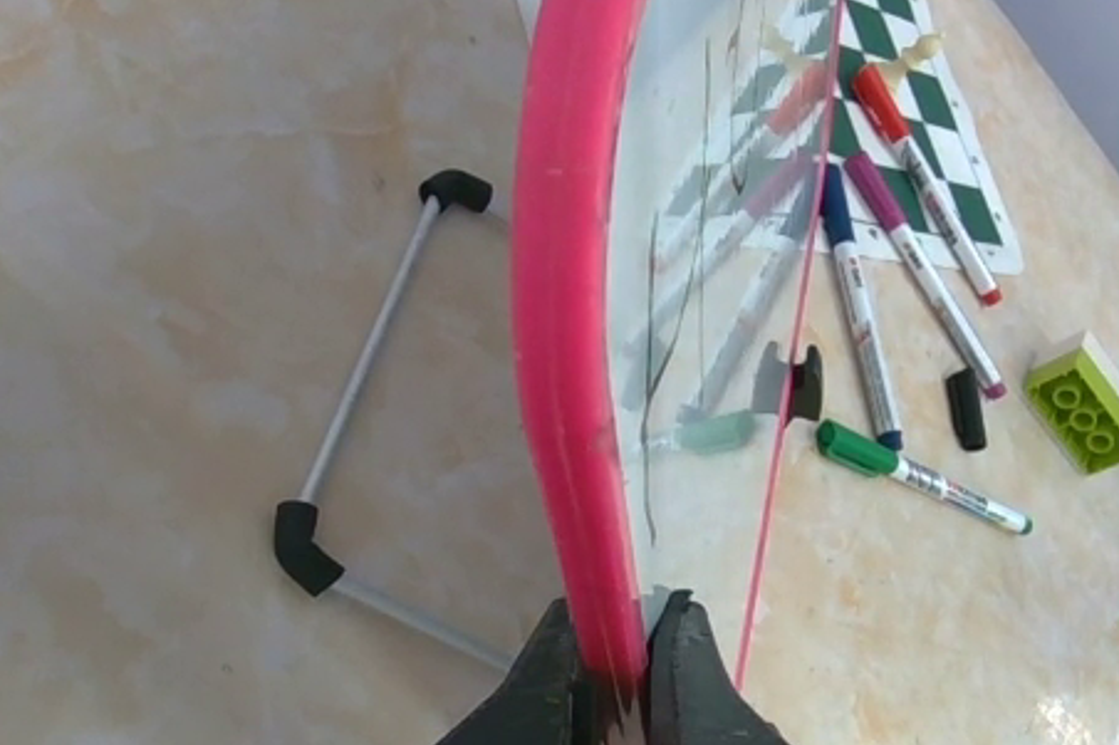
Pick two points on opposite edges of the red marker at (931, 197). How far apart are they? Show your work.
Physical span ~ 14.1 cm
Opposite edges: (859, 70), (993, 304)
Span in pixels = sqrt((993 - 859)**2 + (304 - 70)**2) = 270 px
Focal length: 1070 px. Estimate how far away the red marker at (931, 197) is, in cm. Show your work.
Distance = focal length * physical span / span in pixels = 1070 * 14.1 / 270 = 55.9 cm
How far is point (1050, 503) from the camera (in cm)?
54.7
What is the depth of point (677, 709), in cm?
10.6
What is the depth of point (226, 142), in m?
0.31
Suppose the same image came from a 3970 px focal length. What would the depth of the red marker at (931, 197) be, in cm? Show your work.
Distance = focal length * physical span / span in pixels = 3970 * 14.1 / 270 = 207.3 cm
